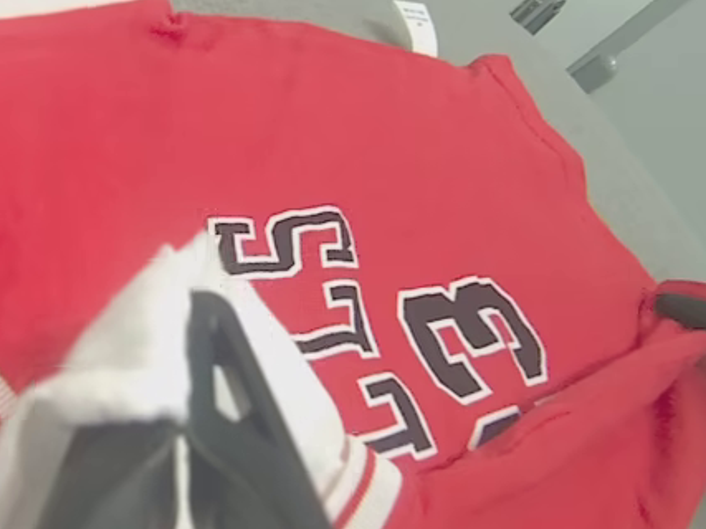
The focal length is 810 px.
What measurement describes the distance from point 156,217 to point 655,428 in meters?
0.235

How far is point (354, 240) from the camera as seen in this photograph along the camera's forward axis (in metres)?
0.270

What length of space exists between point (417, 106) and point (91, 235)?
210 mm

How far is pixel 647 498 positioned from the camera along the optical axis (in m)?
0.318

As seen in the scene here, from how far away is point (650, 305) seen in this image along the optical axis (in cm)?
40.2

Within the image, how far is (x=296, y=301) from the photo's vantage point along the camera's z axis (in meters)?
0.230

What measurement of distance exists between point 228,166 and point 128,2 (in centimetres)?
5.7

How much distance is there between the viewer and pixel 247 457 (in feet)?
0.256

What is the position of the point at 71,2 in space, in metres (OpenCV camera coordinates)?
(-0.076, -0.072, 0.211)

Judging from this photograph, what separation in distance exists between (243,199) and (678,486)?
20.2 centimetres

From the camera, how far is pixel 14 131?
182 mm

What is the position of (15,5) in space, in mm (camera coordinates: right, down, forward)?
(-86, -67, 195)

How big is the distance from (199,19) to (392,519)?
0.577 feet

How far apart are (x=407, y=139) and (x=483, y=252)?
0.055 m

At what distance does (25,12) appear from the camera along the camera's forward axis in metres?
0.197

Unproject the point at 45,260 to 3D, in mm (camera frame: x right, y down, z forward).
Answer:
(-68, -1, 172)

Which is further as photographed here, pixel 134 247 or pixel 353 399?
pixel 353 399

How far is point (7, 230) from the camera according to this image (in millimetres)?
168

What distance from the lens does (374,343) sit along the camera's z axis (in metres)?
0.245
